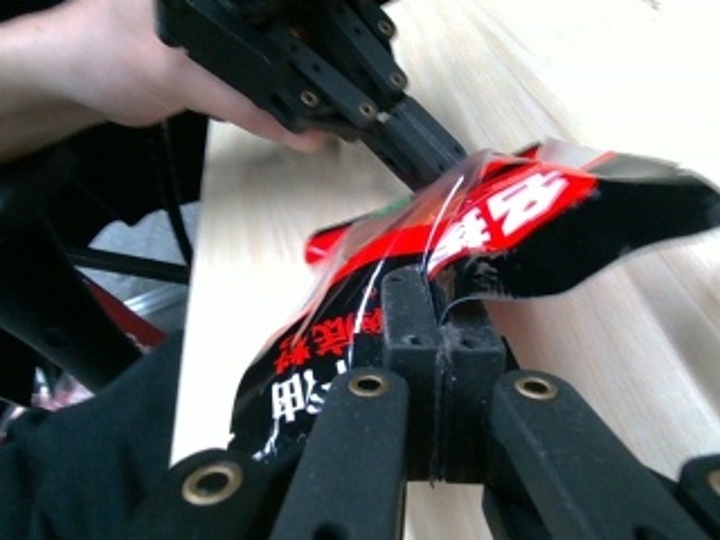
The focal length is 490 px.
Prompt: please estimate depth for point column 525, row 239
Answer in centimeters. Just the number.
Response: 8.6

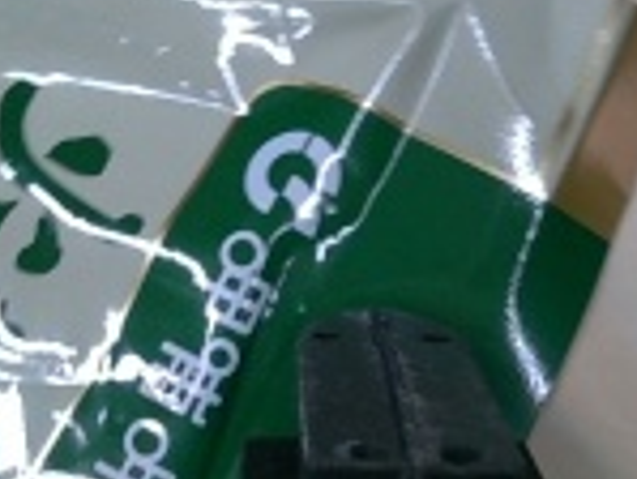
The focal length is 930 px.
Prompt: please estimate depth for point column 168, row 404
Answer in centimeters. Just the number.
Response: 9.4

